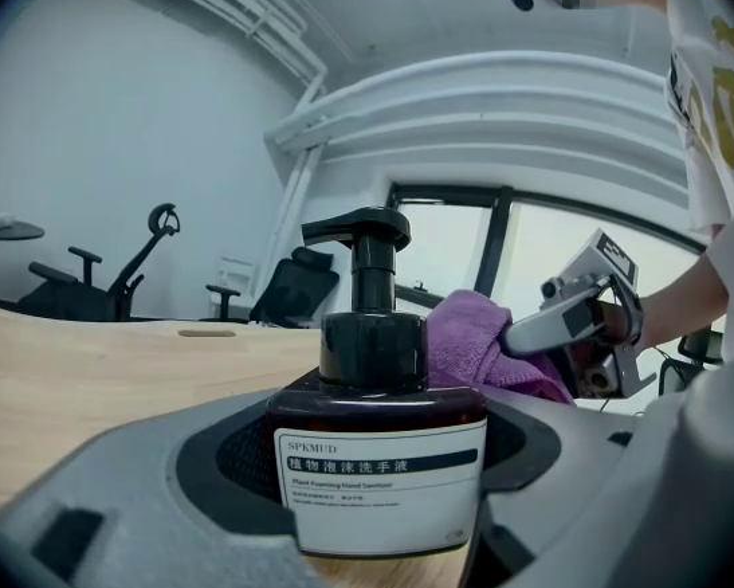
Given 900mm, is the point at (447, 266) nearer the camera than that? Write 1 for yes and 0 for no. 0
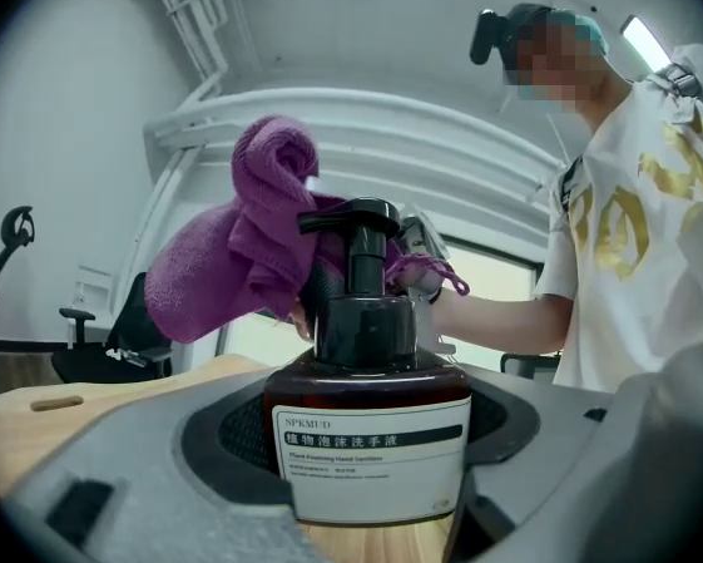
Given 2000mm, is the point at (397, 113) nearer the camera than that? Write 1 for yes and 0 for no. 1
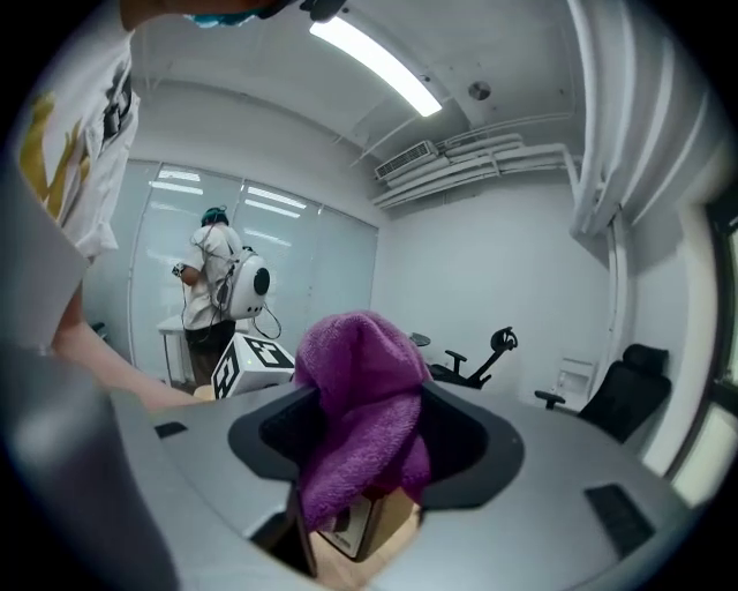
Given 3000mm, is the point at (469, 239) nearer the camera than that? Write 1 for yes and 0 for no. 1
